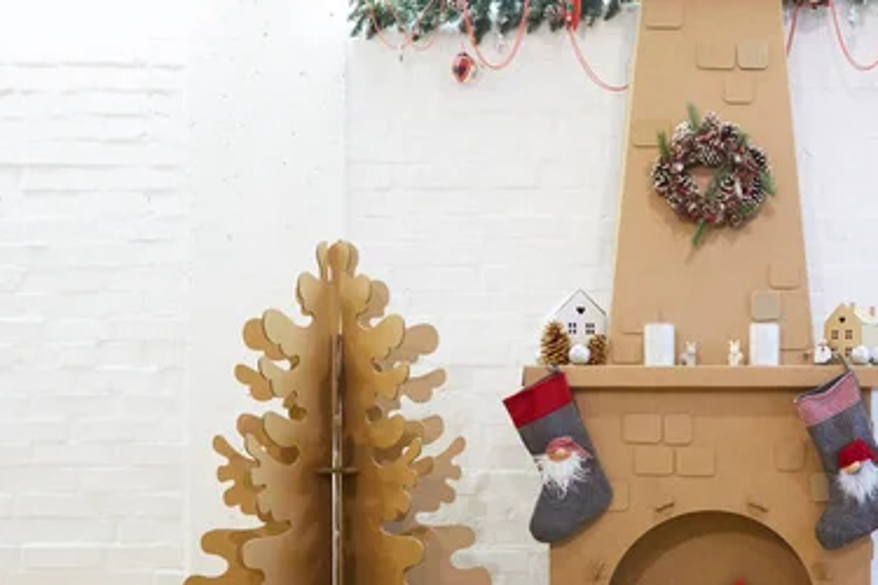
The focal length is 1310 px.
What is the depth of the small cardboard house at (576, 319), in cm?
372.1
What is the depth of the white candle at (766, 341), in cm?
368.2
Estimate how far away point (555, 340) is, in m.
3.674
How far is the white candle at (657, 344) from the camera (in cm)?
366.4
